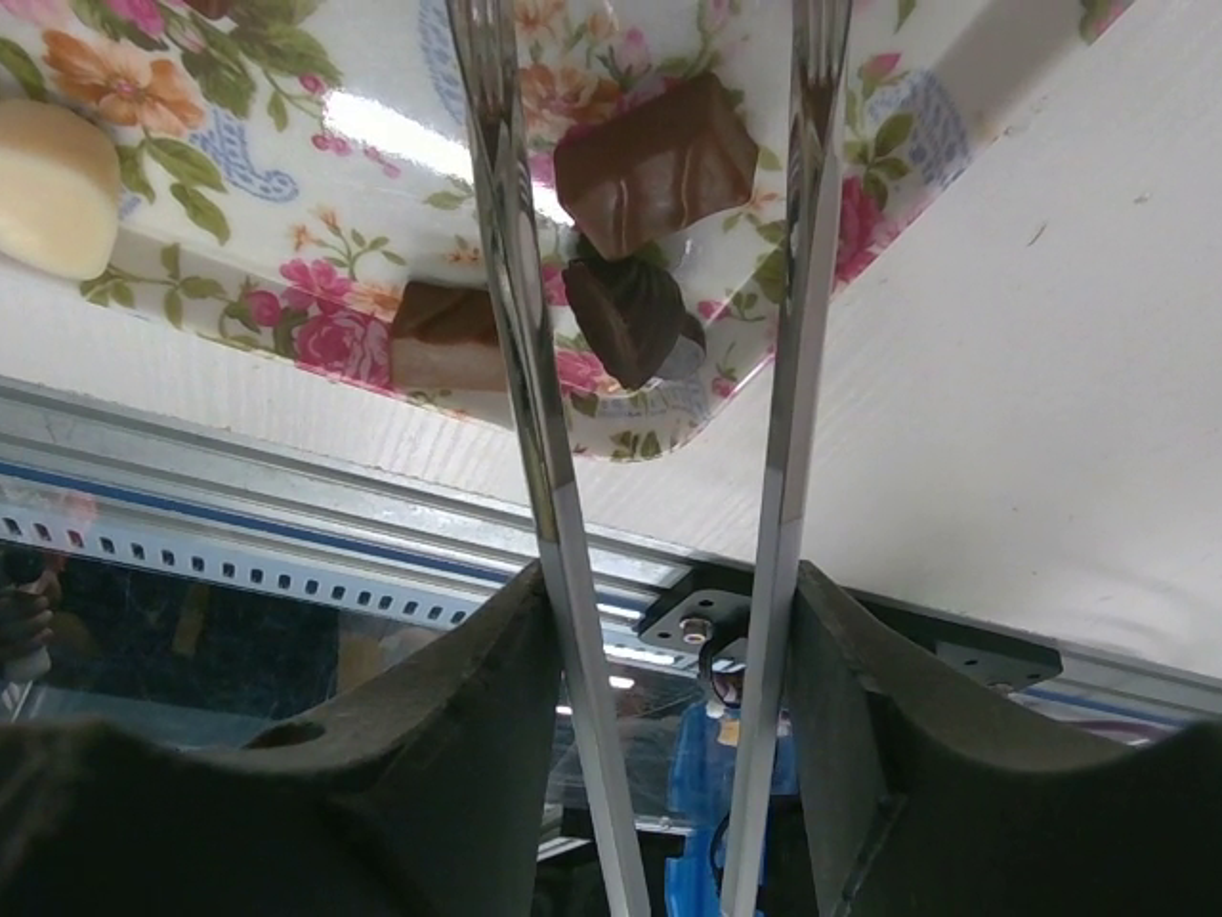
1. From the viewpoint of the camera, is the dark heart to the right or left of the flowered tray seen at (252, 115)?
right
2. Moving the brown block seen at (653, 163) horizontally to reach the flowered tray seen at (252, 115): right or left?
left
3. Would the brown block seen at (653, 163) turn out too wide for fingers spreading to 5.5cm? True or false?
False
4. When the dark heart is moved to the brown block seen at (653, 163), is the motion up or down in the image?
up
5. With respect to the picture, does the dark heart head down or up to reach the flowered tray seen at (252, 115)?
up
